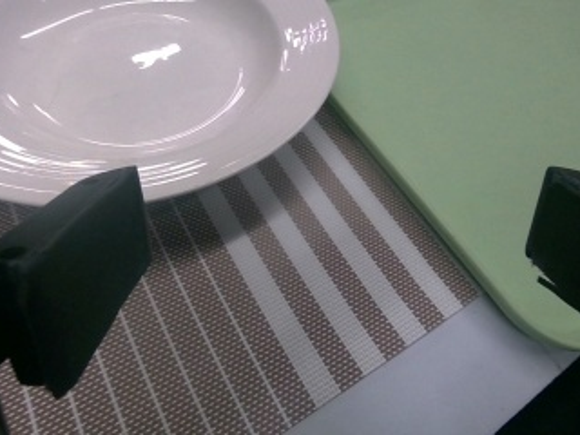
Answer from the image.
**Question:** What distance is the point at (546, 236) from the camera at? I need it in mm.
**Answer:** Looks like 82 mm.

**Question:** how far is it the tray at (490, 109) to the point at (278, 118)
I need it in mm.
**Answer:** About 144 mm apart.

**Question:** Identify the one closer to the camera: the point at (298, 193) or the tray at (490, 109).
**Answer:** The point at (298, 193) is closest.

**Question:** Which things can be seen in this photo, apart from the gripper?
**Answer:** Plate, placemat, green tray, white surface

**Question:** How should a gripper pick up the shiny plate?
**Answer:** Grip it gently but firmly by the rim and keep it level, as it may be slippery and breakable.

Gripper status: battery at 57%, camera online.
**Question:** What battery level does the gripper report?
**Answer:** 57%

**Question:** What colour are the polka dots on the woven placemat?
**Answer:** It has stripes, not polka dots.

